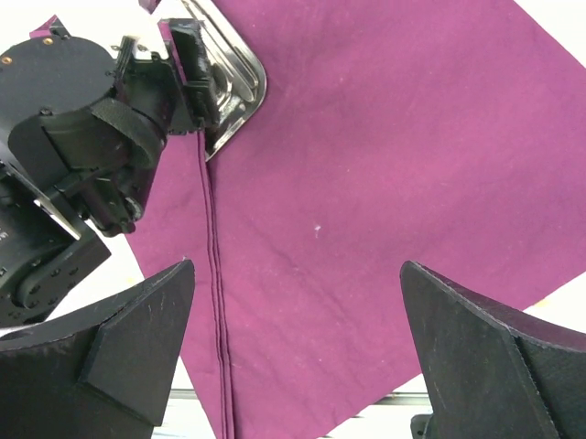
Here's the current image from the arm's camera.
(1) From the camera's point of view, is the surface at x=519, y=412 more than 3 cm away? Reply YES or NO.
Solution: YES
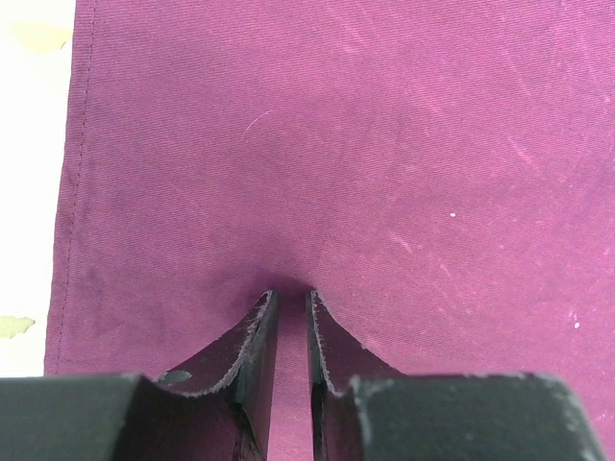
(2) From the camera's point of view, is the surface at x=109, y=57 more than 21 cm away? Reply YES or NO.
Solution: NO
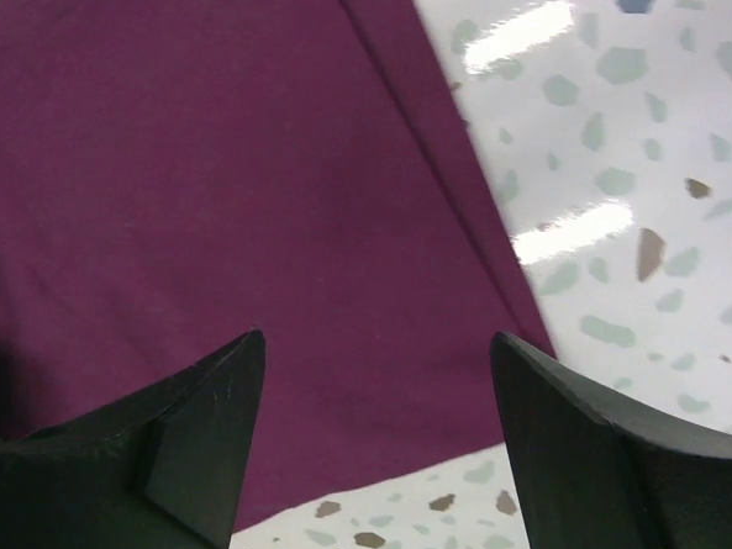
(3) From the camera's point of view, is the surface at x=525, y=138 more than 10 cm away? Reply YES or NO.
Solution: YES
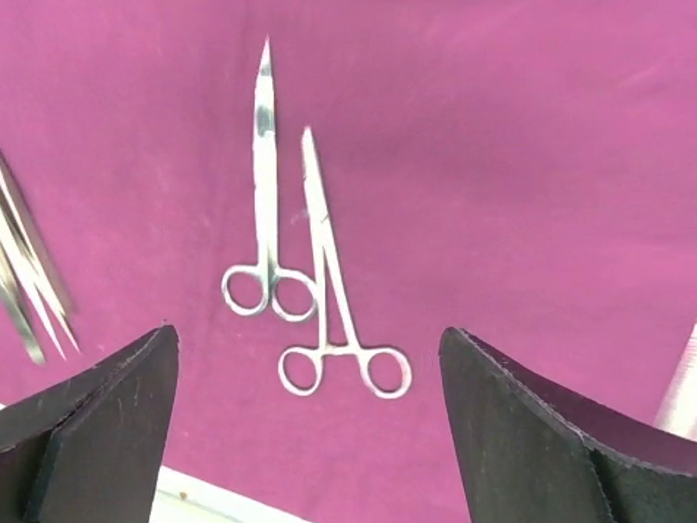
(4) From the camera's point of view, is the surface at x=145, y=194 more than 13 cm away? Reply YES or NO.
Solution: YES
